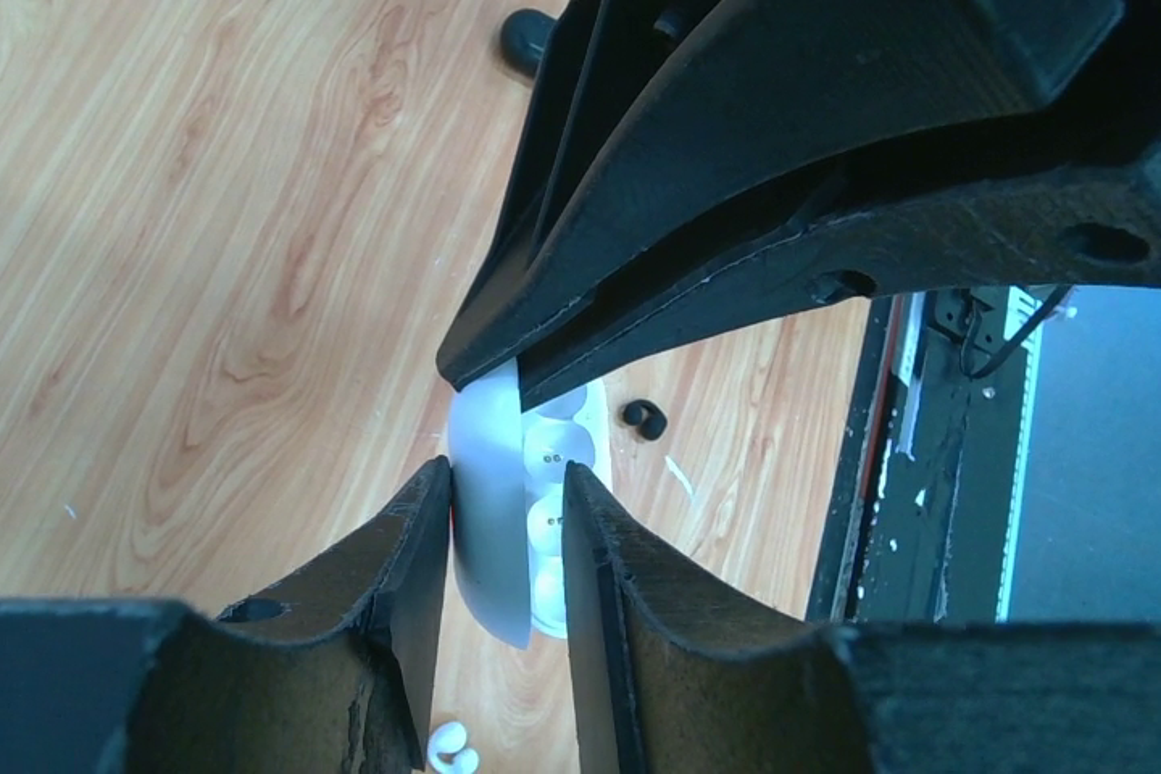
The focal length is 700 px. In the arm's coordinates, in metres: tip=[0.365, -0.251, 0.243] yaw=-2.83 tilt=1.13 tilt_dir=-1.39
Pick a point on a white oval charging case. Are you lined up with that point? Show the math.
White oval charging case: pixel (511, 450)
Going straight down, the gripper lands at: (506, 475)
Gap right in the picture: about -0.003 m
Gap up in the picture: about 0.004 m
Picture right, in the arm's axes = (cos(yaw), sin(yaw)) = (cos(-2.83), sin(-2.83)) = (-0.952, -0.307)
Picture up, in the arm's axes = (-sin(yaw), cos(yaw)) = (0.307, -0.952)
Move = gap right * picture right + gap up * picture up = -0.003 * (-0.952, -0.307) + 0.004 * (0.307, -0.952) = (0.004, -0.003) m
Target = tip + move = (0.365, -0.251) + (0.004, -0.003) = (0.369, -0.254) m
Distance to move = sqrt(0.004^2 + (-0.003)^2) = 0.005 m
Lined up (within 0.02 m)? 0.005 < 0.02, so yes
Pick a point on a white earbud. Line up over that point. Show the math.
White earbud: pixel (450, 734)
Going straight down, the gripper lands at: (506, 475)
Gap right in the picture: about 0.038 m, after correcting for the viewing angle (in raw pixels, the point is left of the landing spot)
Gap up in the picture: about -0.108 m
Picture right, in the arm's axes = (cos(yaw), sin(yaw)) = (cos(-2.83), sin(-2.83)) = (-0.952, -0.307)
Picture up, in the arm's axes = (-sin(yaw), cos(yaw)) = (0.307, -0.952)
Move = gap right * picture right + gap up * picture up = 0.038 * (-0.952, -0.307) + (-0.108) * (0.307, -0.952) = (-0.069, 0.091) m
Target = tip + move = (0.365, -0.251) + (-0.069, 0.091) = (0.296, -0.160) m
Distance to move = sqrt((-0.069)^2 + 0.091^2) = 0.114 m
Lined up before moving (within 0.02 m)? 0.114 >= 0.02, so no
